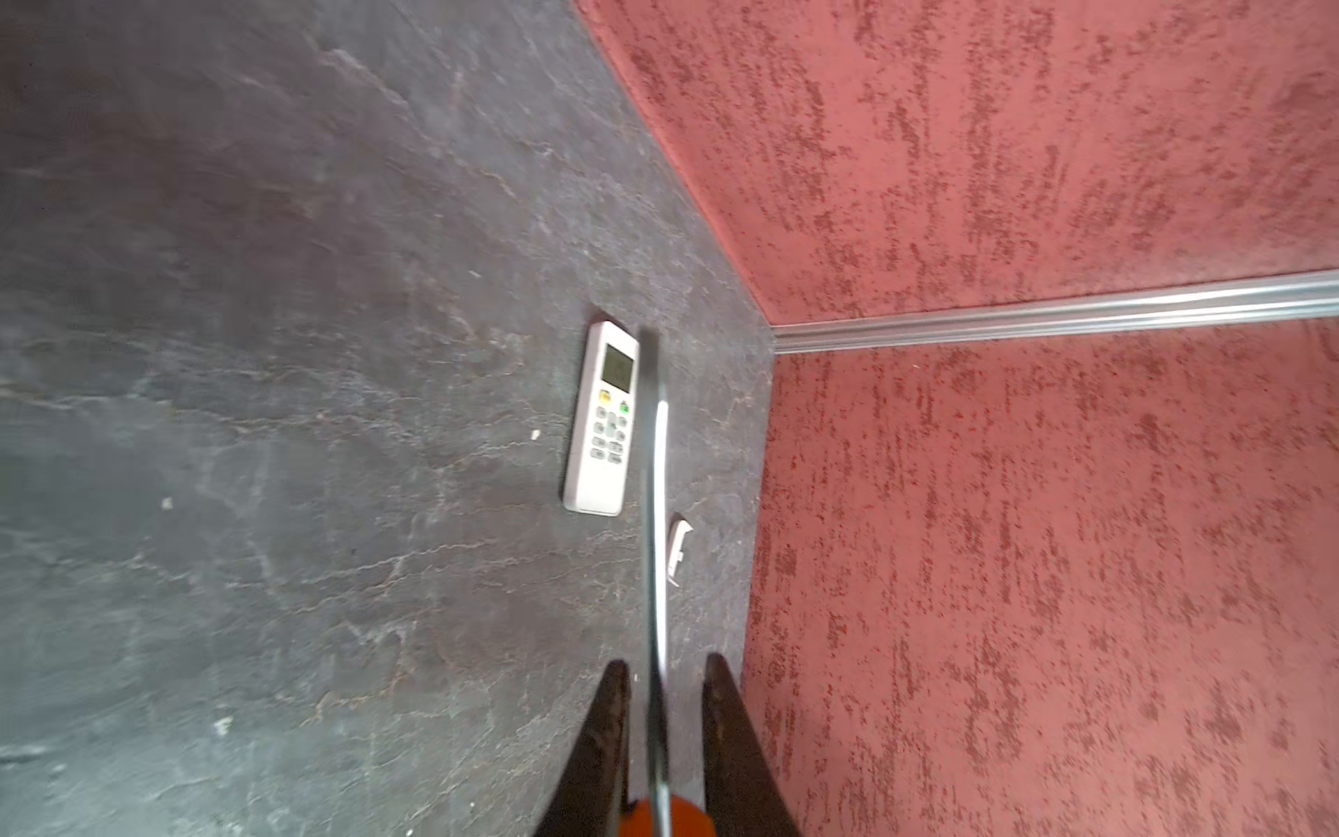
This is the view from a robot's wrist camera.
- the white remote control tip-to-tip length: 5 inches
